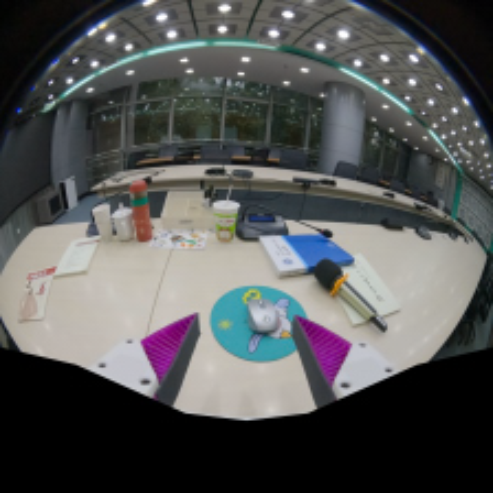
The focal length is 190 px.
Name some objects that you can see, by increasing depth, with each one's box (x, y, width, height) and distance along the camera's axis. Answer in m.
- silver computer mouse: [249, 299, 31, 36], 0.381 m
- round teal mouse pad: [211, 286, 95, 75], 0.381 m
- black microphone: [315, 260, 72, 72], 0.478 m
- white notepad: [337, 253, 64, 73], 0.543 m
- red bottle: [130, 180, 22, 62], 0.578 m
- white paper cup: [112, 209, 22, 33], 0.604 m
- blue and white book: [260, 233, 94, 44], 0.608 m
- white paper cup: [213, 200, 27, 42], 0.625 m
- colorful sticker sheet: [150, 229, 57, 22], 0.683 m

